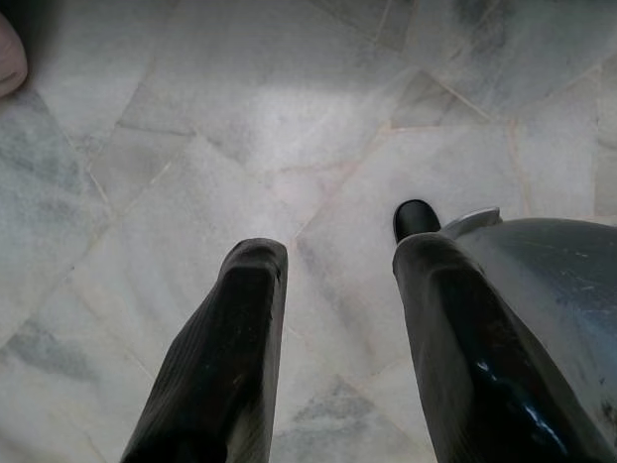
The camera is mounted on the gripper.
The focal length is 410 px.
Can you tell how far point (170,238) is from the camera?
About 679 mm from the camera.

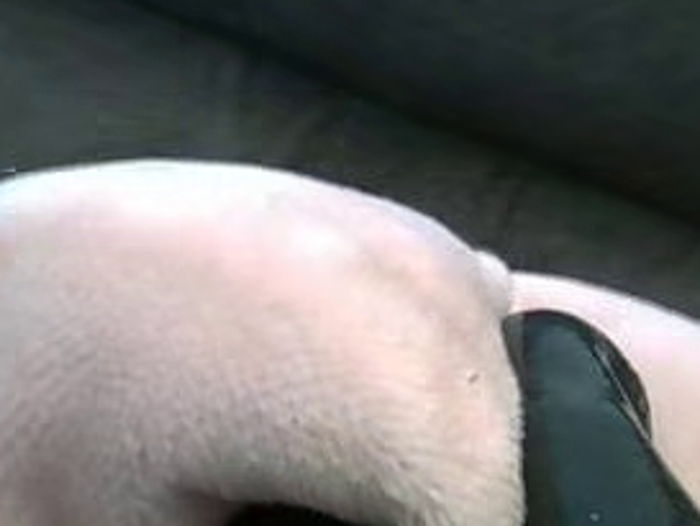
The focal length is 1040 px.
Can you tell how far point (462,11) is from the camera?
About 478 mm from the camera.

